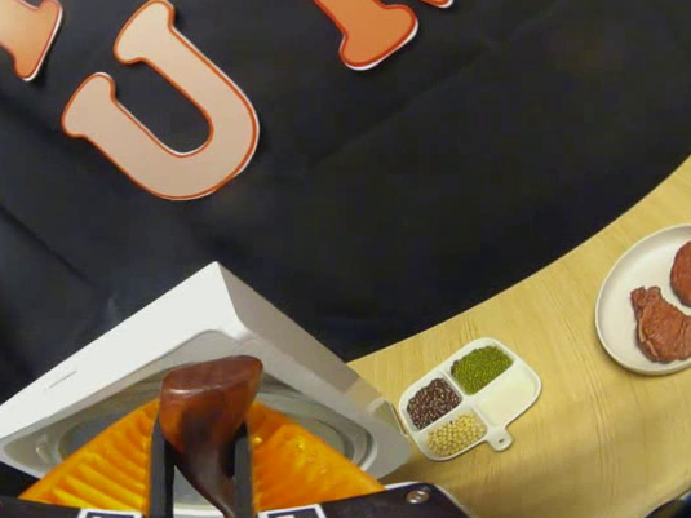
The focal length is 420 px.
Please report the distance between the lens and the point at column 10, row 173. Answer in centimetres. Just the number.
54.8
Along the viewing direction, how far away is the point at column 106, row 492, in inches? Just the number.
2.9
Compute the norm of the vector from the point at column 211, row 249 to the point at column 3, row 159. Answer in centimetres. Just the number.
43.3
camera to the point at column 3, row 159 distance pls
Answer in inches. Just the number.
20.7
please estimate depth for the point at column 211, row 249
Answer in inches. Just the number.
26.3
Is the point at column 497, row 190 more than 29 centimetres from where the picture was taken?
yes
